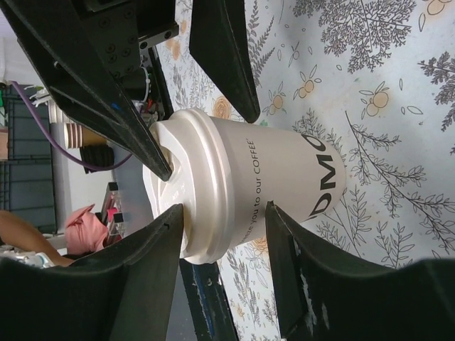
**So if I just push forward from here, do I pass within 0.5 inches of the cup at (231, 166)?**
nope

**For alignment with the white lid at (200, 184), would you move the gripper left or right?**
left

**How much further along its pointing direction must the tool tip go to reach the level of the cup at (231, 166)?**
7 millimetres

